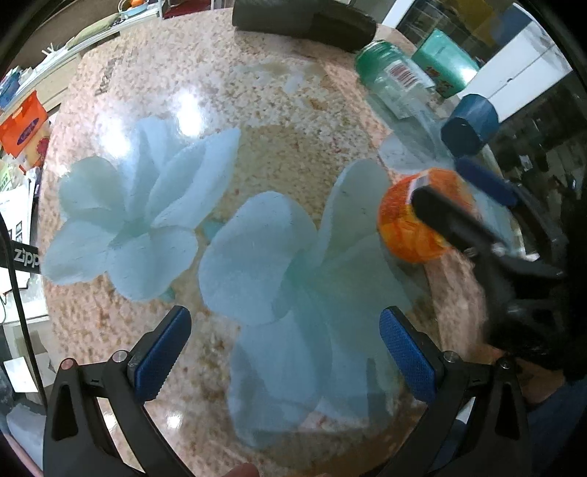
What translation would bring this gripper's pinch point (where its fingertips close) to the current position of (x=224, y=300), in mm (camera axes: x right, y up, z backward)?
(-41, -1, -7)

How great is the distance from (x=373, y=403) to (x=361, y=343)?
6.1 centimetres

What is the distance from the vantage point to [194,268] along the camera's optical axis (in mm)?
137

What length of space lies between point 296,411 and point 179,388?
0.084 metres

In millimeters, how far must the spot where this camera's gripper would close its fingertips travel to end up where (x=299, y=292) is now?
19

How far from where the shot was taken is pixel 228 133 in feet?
0.519

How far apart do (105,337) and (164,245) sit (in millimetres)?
86

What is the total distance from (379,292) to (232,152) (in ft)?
0.506

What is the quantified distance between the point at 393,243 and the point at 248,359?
127mm

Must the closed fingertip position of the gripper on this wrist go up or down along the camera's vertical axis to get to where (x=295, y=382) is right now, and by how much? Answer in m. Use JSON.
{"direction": "down", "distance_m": 0.061}

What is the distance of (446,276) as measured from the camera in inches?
7.08

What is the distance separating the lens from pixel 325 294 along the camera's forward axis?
5.97 inches

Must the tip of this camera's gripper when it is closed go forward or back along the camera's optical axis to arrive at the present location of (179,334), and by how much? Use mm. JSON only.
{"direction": "back", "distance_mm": 37}

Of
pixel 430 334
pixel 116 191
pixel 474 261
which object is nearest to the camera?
pixel 474 261

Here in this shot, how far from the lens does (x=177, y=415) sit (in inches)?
4.43

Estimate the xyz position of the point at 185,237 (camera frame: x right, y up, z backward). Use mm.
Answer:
(-68, 5, -139)

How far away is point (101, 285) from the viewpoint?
4.65 inches

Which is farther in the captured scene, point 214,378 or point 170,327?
point 214,378

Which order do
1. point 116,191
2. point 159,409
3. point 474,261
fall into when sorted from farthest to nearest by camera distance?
1. point 116,191
2. point 159,409
3. point 474,261

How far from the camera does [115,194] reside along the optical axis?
0.430 feet

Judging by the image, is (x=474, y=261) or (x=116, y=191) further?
(x=116, y=191)

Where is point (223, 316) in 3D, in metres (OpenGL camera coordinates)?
(-0.042, -0.047, -0.135)

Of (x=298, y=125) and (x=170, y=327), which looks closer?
(x=170, y=327)

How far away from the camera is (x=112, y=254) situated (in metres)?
0.124

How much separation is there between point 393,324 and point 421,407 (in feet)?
0.526

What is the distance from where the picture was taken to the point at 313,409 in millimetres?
134

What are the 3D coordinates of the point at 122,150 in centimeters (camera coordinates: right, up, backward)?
(-13.7, 7.8, -13.7)
